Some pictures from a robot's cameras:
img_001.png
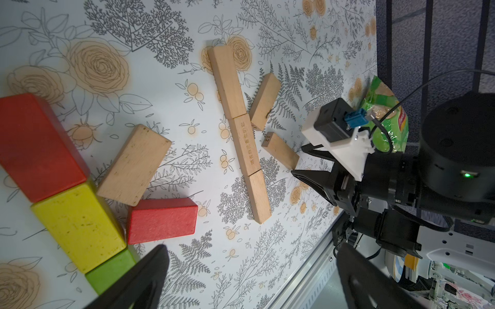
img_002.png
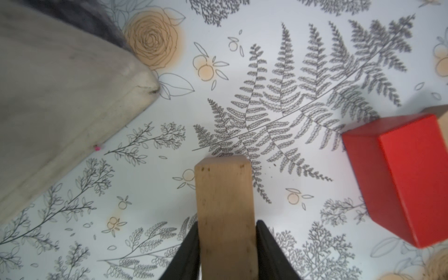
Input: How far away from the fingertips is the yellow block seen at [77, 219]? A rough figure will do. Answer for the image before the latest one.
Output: The gap between the jaw tips and the yellow block seen at [77, 219] is about 126 mm.
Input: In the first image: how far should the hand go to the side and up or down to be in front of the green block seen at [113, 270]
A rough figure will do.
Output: The gripper is lined up with the green block seen at [113, 270] once it moves 110 mm left and 53 mm down.
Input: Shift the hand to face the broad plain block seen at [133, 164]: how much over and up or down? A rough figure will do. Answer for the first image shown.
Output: Aligning the claw with the broad plain block seen at [133, 164] in the tool frame takes 94 mm left and 17 mm up.
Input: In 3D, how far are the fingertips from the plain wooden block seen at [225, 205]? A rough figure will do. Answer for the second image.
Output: From the fingertips, the distance to the plain wooden block seen at [225, 205] comes to 22 mm.
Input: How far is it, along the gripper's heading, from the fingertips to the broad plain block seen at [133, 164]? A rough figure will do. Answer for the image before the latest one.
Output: The remaining forward travel before the fingers are even with the broad plain block seen at [133, 164] is 60 mm.
